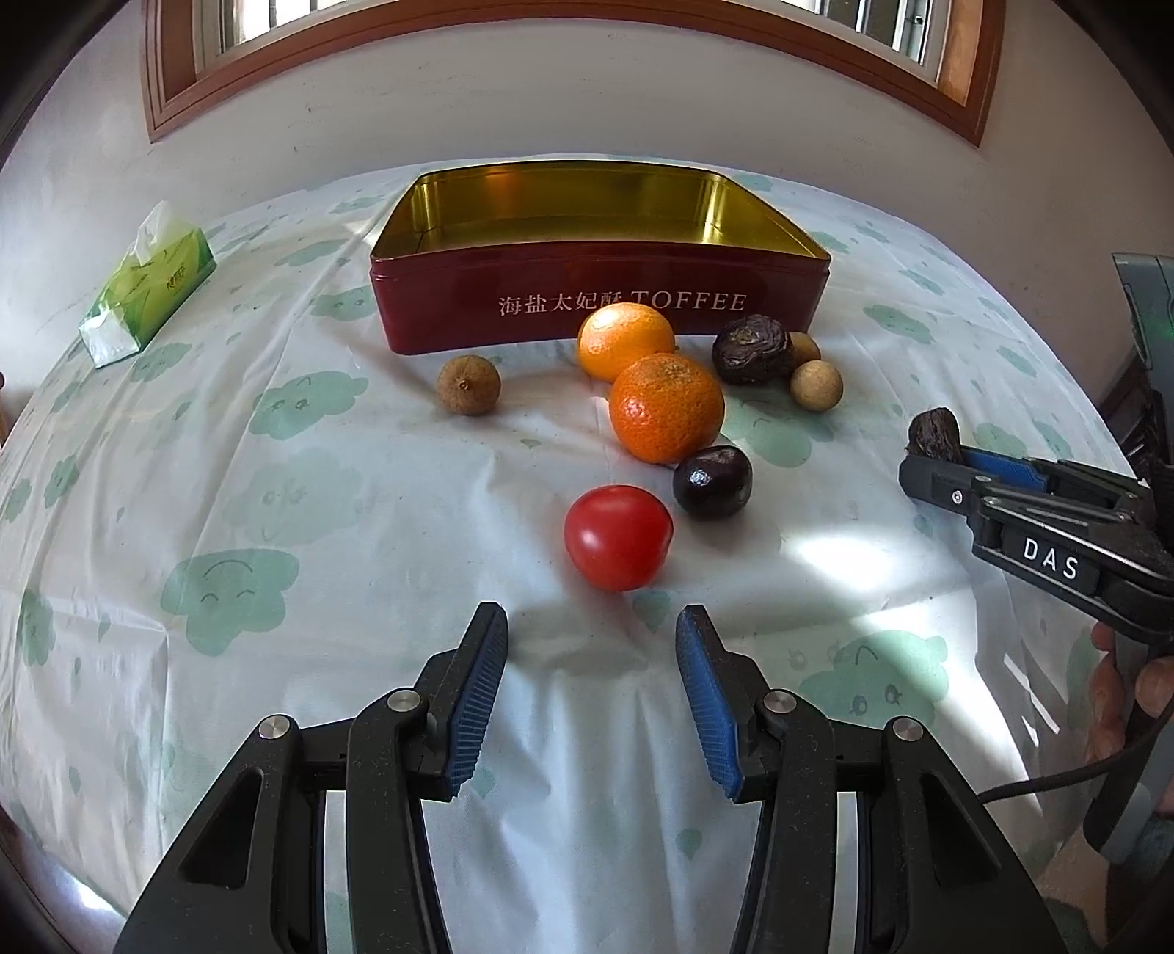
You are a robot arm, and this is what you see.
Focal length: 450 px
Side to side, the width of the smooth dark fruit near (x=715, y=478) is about three centimetres.
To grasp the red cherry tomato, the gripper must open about three centimetres.
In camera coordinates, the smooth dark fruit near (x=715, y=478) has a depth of fourteen centimetres.
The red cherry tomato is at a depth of twelve centimetres.
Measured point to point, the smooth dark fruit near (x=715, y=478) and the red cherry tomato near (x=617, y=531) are four centimetres apart.
